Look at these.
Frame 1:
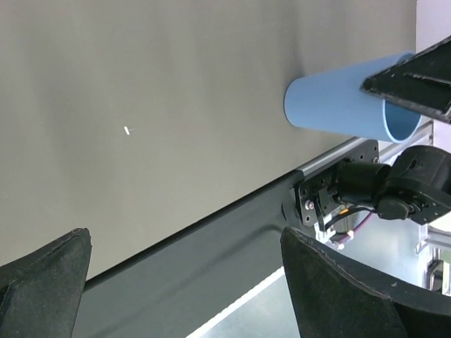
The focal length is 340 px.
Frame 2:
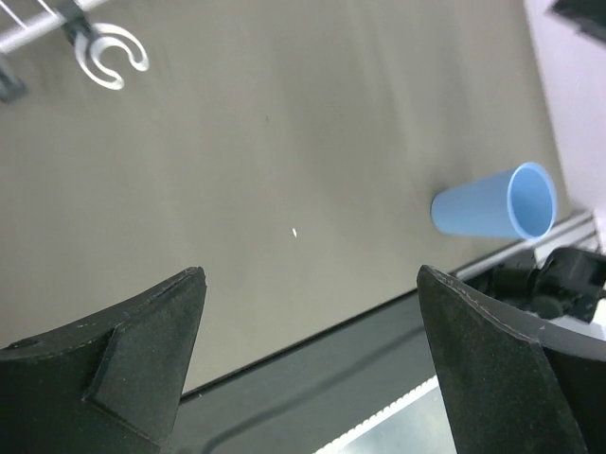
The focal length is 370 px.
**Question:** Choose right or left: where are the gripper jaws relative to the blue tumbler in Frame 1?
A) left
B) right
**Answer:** A

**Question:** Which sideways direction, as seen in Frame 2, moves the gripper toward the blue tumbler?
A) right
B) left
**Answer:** A

